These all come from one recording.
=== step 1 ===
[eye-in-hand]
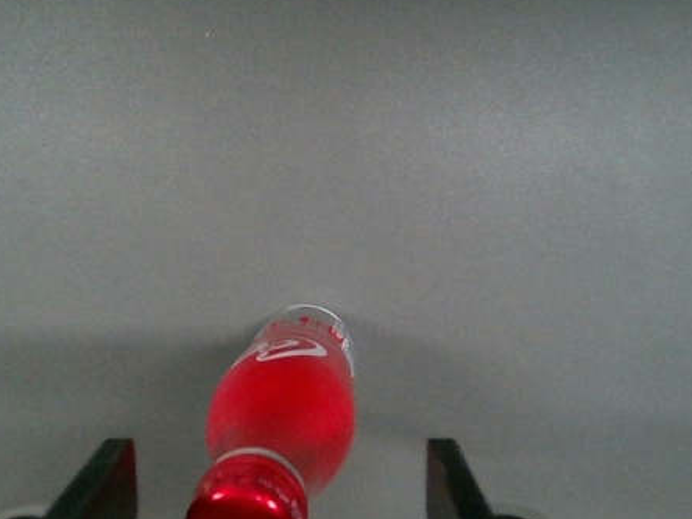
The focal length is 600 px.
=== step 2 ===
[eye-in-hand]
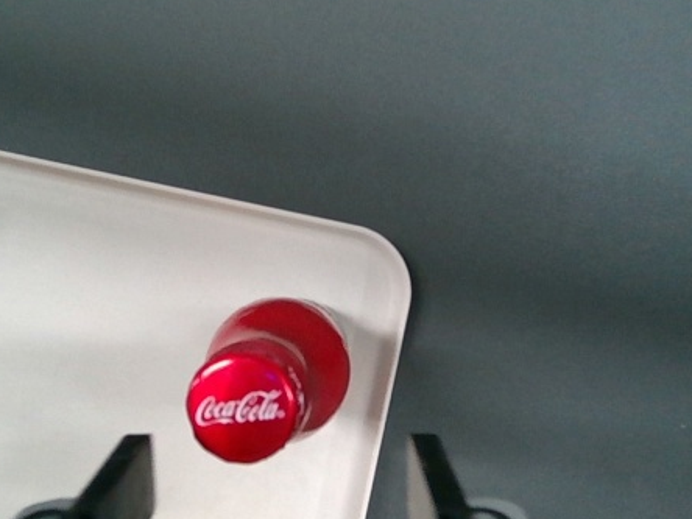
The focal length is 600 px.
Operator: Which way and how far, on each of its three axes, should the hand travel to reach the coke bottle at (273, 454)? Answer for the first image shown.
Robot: 0.0 inches right; 0.2 inches up; 0.4 inches back
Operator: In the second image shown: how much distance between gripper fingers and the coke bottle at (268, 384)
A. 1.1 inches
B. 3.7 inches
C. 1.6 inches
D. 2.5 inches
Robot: A. 1.1 inches
